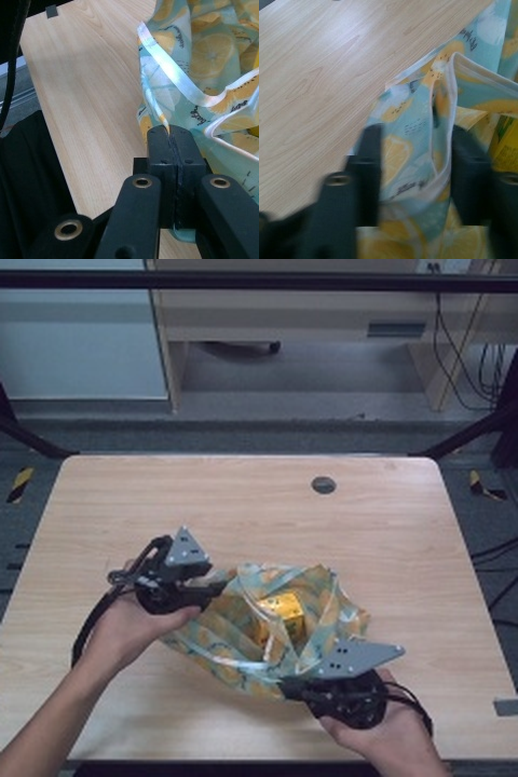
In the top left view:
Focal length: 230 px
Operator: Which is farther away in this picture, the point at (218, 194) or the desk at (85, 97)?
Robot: The desk at (85, 97).
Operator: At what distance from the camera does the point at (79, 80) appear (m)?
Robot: Around 0.308 m.
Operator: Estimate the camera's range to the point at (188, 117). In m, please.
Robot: Around 0.123 m.
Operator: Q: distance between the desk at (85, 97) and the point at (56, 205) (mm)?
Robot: Around 133 mm.
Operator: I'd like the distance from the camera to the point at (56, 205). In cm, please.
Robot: Around 28.5 cm.
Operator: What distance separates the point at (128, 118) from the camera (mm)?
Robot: Around 250 mm.
